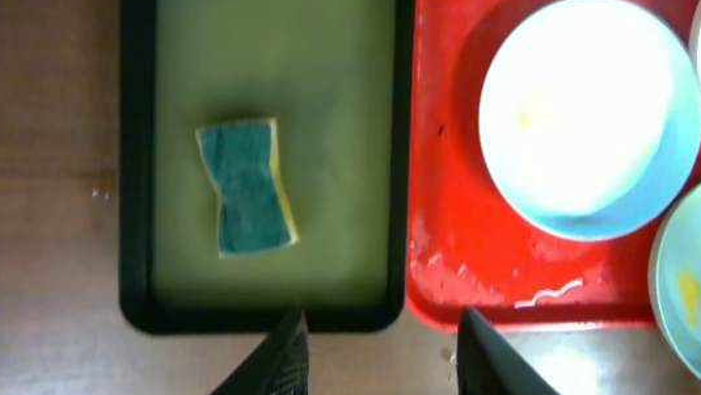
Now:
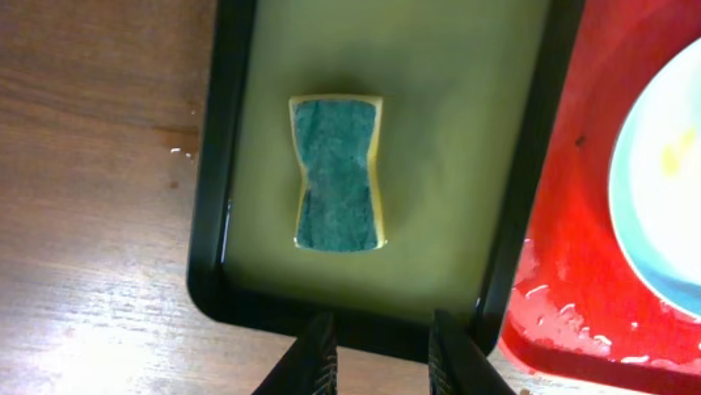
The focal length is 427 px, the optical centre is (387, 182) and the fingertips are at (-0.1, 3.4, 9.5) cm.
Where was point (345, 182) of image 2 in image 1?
[254, 191]
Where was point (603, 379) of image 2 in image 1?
[503, 322]
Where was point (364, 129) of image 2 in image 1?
[263, 145]
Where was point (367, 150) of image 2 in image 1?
[269, 162]
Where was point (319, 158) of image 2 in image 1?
[228, 174]
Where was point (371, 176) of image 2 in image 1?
[276, 183]
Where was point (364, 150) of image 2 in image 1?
[266, 162]
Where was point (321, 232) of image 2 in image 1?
[240, 237]
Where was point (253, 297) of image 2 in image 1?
[186, 314]
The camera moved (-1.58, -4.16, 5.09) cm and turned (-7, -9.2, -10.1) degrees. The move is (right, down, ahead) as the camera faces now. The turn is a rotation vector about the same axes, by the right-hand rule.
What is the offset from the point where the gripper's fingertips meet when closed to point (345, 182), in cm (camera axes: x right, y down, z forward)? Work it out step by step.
Match in image 1: (254, 191)
Lens distortion: small
Corrected for the turn = (254, 191) rotated by (7, 9.2, 10.1) degrees = (330, 123)
Disparity in y = 123 − 182 = -59 px
Pixels from centre = 123 − 182 = -59 px
Depth = (focal length × move down − pixels from centre × move ahead) ÷ disparity = (427 × (-4.16) − (-59) × 5.09) ÷ (-59) = (-1776.32 − (-300.31)) ÷ (-59) = -1476.01 ÷ (-59) = 25.0 cm
Right of the camera = (x − centre x) × depth ÷ focal length = (345 − 387) × 25.0 ÷ 427 = -2.5 cm
Down from the camera = (y − centre y) × depth ÷ focal length = (182 − 182) × 25.0 ÷ 427 = 0.0 cm
Offset = (right, down, depth) − fingertips = (-2.5, 0.0, 25.0) − (-0.1, 3.4, 9.5) = (-2.4, -3.4, 15.5) cm
Between the fingers? no
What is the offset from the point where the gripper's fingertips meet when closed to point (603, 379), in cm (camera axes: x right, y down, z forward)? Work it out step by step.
Match in image 1: (503, 322)
Lens distortion: small
Corrected for the turn = (503, 322) rotated by (7, 9.2, 10.1) degrees = (552, 296)
Disparity in y = 296 − 379 = -83 px
Pixels from centre = 296 − 182 = 114 px
Depth = (focal length × move down − pixels from centre × move ahead) ÷ disparity = (427 × (-4.16) − 114 × 5.09) ÷ (-83) = (-1776.32 − 580.26) ÷ (-83) = -2356.58 ÷ (-83) = 28.4 cm
Right of the camera ≈ 14.6 cm
Down from the camera ≈ 13.3 cm
Offset = (right, down, depth) − fingertips = (14.6, 13.3, 28.4) − (-0.1, 3.4, 9.5) = (14.7, 9.9, 18.9) cm
Between the fingers? no
